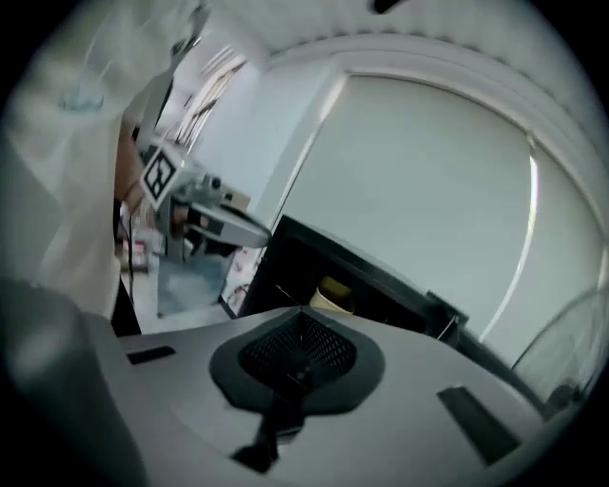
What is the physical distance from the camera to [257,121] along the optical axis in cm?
114.0

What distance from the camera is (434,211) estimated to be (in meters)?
0.675

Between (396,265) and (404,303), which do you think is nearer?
(404,303)

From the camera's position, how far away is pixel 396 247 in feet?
2.546

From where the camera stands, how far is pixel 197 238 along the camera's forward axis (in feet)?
0.567

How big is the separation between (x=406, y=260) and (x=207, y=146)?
254.6cm

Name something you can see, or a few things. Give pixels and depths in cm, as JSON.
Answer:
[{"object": "pale yellow container", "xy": [331, 295], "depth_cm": 44.6}]

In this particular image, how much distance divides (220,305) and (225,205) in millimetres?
1281

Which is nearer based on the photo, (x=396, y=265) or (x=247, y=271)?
(x=396, y=265)

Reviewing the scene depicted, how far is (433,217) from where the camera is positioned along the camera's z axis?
67.7cm

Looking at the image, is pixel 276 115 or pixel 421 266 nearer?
pixel 421 266

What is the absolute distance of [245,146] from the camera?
116.5 centimetres

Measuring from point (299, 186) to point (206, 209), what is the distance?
102.8 centimetres

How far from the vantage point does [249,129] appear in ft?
3.853

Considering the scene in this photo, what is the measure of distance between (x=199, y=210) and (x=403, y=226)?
37.27 inches

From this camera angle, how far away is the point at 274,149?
991 mm

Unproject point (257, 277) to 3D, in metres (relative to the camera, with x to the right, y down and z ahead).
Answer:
(-0.111, 0.086, 0.323)

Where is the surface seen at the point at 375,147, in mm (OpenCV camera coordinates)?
(493, -650, 842)
